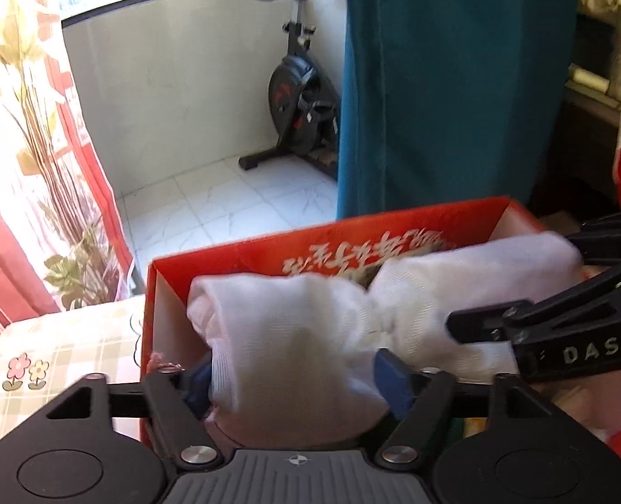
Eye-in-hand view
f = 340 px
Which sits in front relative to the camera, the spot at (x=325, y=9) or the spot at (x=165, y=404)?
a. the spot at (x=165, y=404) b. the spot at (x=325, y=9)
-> a. the spot at (x=165, y=404)
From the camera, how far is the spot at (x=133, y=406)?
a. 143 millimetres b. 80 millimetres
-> b. 80 millimetres
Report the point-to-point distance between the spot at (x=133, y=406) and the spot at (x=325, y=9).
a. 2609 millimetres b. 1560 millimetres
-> b. 1560 millimetres
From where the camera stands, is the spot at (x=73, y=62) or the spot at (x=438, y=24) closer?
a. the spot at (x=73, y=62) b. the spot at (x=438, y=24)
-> b. the spot at (x=438, y=24)
